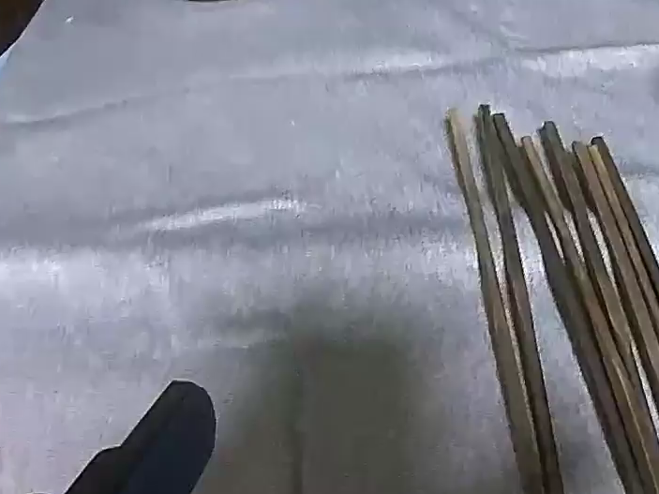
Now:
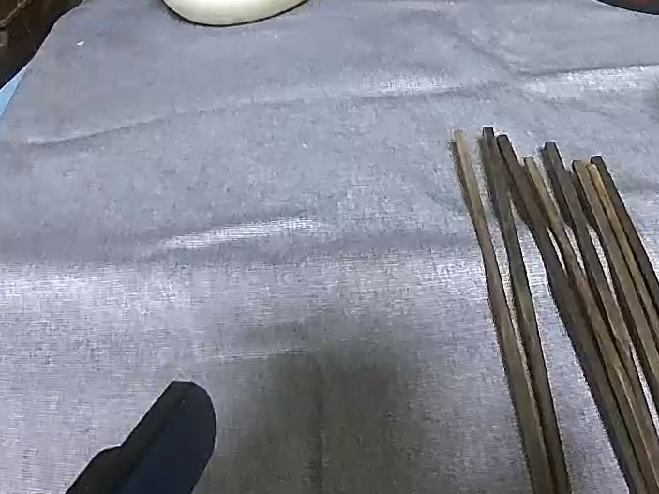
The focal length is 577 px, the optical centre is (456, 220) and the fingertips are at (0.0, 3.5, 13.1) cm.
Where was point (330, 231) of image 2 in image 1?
[316, 213]
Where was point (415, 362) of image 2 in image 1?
[403, 353]
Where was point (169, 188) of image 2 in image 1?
[151, 169]
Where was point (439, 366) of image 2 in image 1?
[428, 357]
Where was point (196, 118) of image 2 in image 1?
[181, 96]
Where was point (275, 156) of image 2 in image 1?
[260, 134]
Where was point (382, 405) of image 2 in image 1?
[368, 398]
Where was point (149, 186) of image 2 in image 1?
[131, 166]
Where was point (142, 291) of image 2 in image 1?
[121, 276]
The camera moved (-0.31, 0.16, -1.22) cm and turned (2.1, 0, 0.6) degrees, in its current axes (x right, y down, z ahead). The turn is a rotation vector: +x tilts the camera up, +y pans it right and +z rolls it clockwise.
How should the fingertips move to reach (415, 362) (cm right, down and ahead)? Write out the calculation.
Same point in image 1: (403, 353)
Lens distortion: small
With the camera's turn undone = (403, 353) rotated by (-2.1, 0, -0.6) degrees = (404, 376)
Shift in y = 376 - 362 = 14 px
Pixels from centre = 376 - 220 = 156 px
Depth = (focal length * move down - pixels from centre * move ahead) / shift = (577 * 0.16 - 156 * (-1.22)) / 14 = (92.32 - (-190.32)) / 14 = 282.64 / 14 = 20.2 cm
Right of the camera ~ -1.5 cm
Down from the camera ~ 5.1 cm
Offset = (right, down, depth) - fingertips = (-1.5, 5.1, 20.2) - (0.0, 3.5, 13.1) = (-1.5, 1.6, 7.1) cm
Would the fingertips close on that exact spot? no
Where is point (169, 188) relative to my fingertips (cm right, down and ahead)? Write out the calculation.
Same point in image 1: (151, 169)
Lens distortion: too large to triangulate
Depth by eye ~ 24.9 cm
Right of the camera ~ -13.6 cm
Down from the camera ~ -1.5 cm
Offset = (right, down, depth) - fingertips = (-13.6, -1.5, 24.9) - (0.0, 3.5, 13.1) = (-13.6, -5.0, 11.8) cm
Would the fingertips close on that exact spot? no
